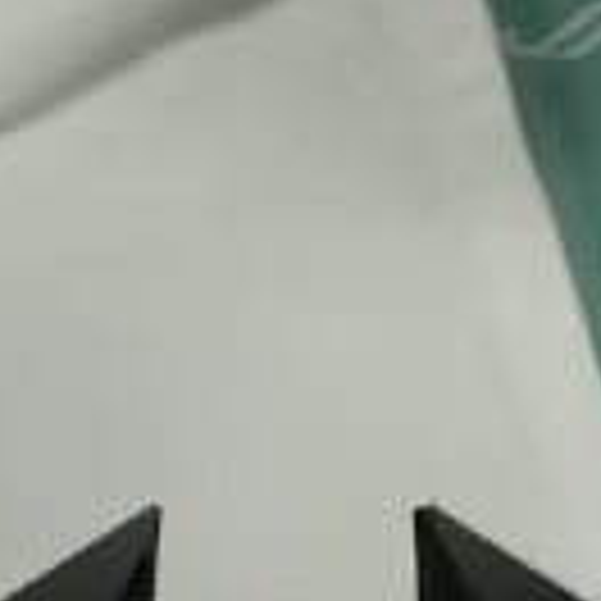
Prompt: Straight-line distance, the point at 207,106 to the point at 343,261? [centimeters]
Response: 5.2 centimeters

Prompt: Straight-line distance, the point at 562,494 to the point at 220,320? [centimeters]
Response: 9.8 centimeters

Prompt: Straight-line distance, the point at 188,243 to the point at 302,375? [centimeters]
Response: 4.6 centimeters

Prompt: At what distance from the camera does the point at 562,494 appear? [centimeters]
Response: 23.9 centimeters

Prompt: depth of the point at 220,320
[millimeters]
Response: 277 millimeters

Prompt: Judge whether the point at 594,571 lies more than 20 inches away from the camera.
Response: no

